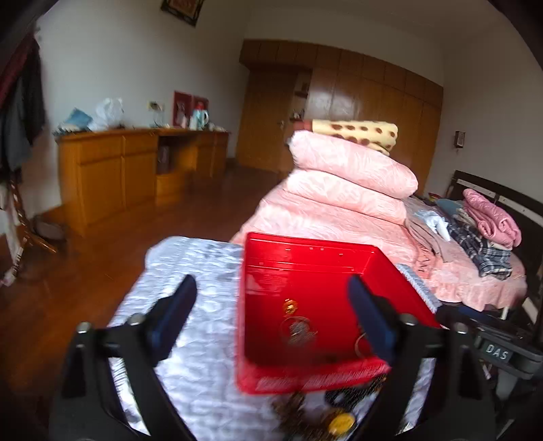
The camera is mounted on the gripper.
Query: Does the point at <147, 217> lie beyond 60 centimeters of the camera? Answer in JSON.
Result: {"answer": true}
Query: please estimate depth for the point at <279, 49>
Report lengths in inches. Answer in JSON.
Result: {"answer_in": 106.4}
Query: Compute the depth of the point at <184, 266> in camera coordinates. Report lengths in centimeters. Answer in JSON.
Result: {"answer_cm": 31.6}
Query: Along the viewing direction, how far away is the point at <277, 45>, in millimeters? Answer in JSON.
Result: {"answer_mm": 2678}
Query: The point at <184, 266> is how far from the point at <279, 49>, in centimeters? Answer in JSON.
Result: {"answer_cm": 390.6}
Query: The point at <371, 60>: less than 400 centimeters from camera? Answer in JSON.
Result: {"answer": true}
